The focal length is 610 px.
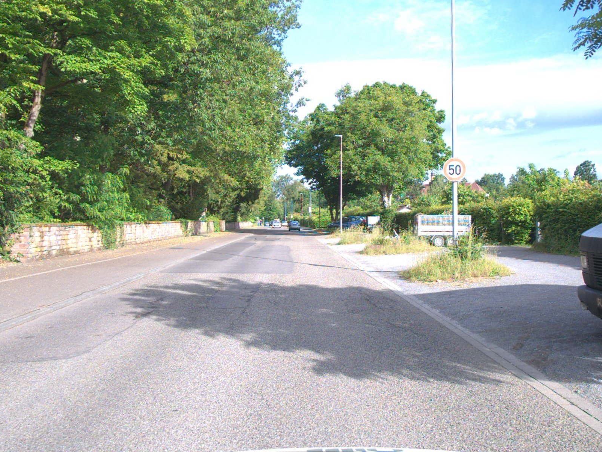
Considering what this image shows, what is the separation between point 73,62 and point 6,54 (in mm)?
2791

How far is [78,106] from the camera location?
2956cm

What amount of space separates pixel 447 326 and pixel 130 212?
29322mm

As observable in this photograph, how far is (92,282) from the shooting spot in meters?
12.0

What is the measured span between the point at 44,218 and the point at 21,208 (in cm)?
90

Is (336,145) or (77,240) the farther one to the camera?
(336,145)

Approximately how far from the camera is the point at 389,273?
53.2ft

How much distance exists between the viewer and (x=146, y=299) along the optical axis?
33.4ft

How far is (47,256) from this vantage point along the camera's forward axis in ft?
62.7

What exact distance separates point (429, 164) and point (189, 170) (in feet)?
100

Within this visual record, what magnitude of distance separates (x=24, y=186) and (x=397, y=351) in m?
16.3

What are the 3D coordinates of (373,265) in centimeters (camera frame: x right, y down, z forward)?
(227, 117, 1885)

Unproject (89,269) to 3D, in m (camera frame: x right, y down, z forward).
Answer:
(-5.10, 0.99, 14.88)

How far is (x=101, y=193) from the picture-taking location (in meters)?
26.4

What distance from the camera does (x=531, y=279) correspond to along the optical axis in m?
12.6

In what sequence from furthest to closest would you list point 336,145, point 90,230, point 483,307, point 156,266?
point 336,145 > point 90,230 > point 156,266 > point 483,307

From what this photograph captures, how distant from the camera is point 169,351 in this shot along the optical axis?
20.6ft

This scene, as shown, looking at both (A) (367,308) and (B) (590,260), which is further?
(A) (367,308)

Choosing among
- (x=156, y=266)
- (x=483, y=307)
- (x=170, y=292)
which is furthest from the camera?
(x=156, y=266)

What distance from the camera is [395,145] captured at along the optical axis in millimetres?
53761

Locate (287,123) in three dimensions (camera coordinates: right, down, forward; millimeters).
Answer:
(-974, -6928, 43184)

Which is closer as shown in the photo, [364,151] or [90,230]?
[90,230]

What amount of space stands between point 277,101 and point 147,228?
1327cm
